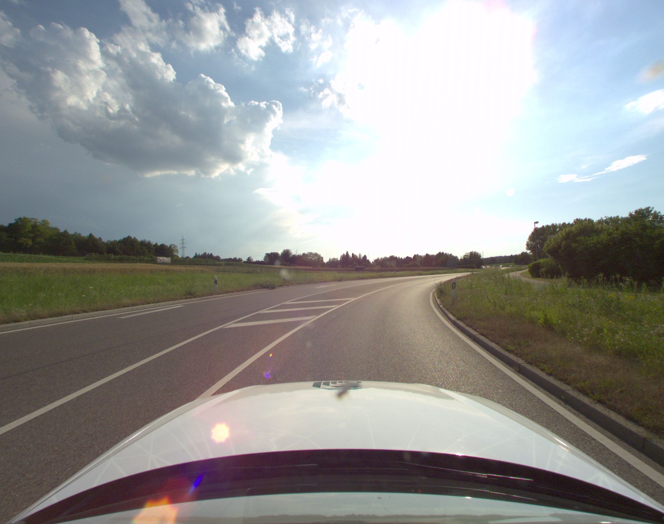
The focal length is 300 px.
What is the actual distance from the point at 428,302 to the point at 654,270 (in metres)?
10.7

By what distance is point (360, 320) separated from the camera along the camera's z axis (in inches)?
350

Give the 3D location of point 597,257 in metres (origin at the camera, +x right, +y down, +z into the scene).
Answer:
(15.48, -0.24, 17.46)

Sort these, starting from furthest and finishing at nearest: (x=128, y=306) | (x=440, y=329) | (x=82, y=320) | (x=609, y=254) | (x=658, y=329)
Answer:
1. (x=609, y=254)
2. (x=128, y=306)
3. (x=82, y=320)
4. (x=440, y=329)
5. (x=658, y=329)

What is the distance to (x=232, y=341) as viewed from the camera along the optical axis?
20.3ft

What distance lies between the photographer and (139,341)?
20.5 feet

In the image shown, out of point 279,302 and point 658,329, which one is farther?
point 279,302

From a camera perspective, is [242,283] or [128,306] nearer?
[128,306]

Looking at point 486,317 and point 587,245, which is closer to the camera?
point 486,317

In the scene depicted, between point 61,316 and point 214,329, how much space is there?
494cm

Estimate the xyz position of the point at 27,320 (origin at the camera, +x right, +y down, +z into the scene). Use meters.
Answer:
(-7.94, 1.51, 7.82)

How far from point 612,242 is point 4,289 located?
27321 mm

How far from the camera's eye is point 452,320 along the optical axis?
344 inches

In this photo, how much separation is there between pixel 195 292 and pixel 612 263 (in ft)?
73.1

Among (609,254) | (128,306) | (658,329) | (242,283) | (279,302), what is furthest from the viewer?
(242,283)

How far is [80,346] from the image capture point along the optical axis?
5822 millimetres

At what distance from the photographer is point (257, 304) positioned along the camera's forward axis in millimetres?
12946

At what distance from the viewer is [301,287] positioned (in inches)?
964

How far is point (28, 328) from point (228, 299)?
7691 mm

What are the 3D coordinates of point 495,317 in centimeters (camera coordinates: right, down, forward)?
(423, 142, 772)

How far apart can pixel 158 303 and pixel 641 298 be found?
15.6 metres

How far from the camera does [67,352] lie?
5348 mm

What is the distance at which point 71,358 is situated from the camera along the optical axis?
4.97m
